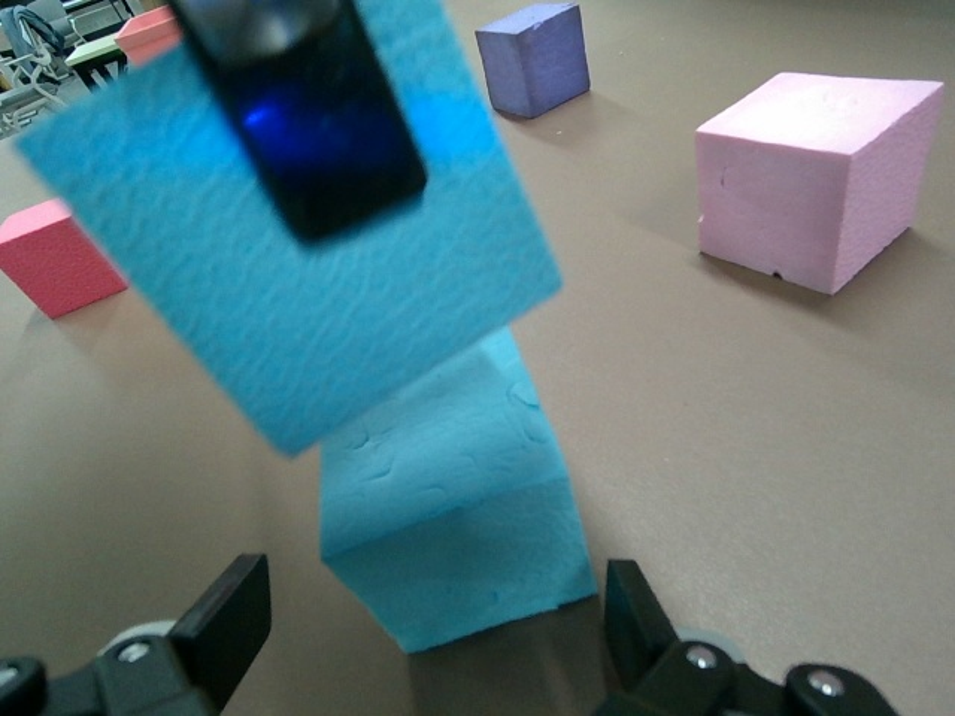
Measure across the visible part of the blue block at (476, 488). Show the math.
True size ≈ 6.1 cm
Endpoints: (321, 545), (562, 457)
Apparent size = √((562 − 321)² + (545 − 457)²) = 257 px
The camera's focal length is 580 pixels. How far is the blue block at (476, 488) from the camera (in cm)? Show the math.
Depth = focal length × true size ÷ apparent size = 580 × 6.1 ÷ 257 = 13.8 cm
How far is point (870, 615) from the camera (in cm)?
14.9
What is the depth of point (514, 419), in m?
0.149
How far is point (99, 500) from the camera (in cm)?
26.1
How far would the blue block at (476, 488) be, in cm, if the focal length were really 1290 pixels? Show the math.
Depth = focal length × true size ÷ apparent size = 1290 × 6.1 ÷ 257 = 30.6 cm
